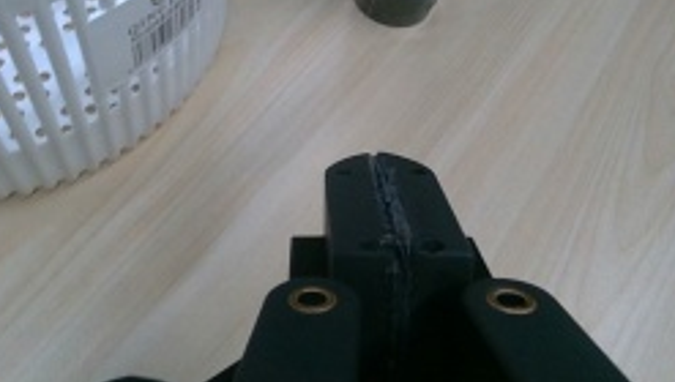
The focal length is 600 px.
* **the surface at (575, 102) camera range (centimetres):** 26.1
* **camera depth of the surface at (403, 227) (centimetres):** 8.9
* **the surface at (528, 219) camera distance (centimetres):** 22.8
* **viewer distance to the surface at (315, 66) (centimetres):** 24.8
